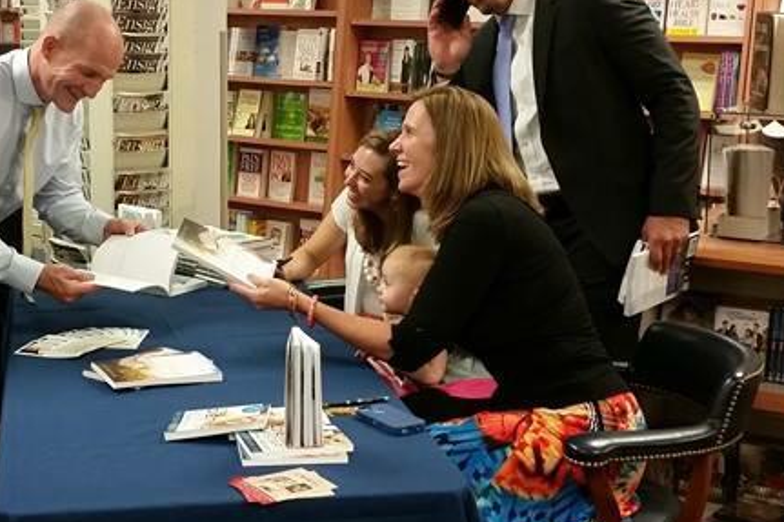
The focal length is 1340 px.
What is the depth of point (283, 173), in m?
7.07
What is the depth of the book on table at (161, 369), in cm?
258.0
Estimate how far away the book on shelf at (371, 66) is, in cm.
656.6
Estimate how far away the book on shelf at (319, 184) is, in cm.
695.7
